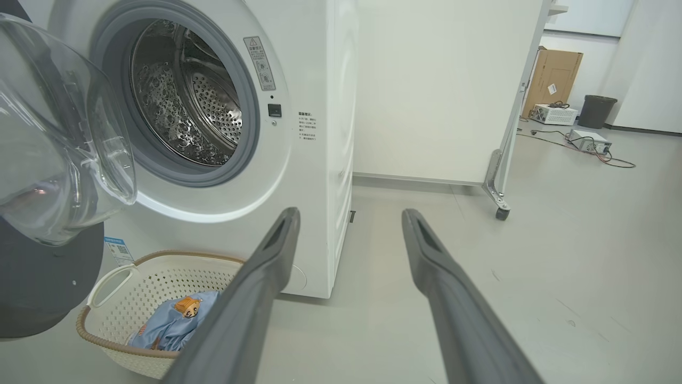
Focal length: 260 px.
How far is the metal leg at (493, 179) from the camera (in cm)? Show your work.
True size ~ 24.6 cm
Endpoints: (491, 158), (499, 219)
Apparent size = sqrt((499 - 491)**2 + (219 - 158)**2) = 62 px
Distance = focal length * true size / apparent size = 260 * 24.6 / 62 = 103.2 cm
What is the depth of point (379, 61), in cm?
90.8
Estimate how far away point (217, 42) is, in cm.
38.2
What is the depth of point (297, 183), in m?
0.475
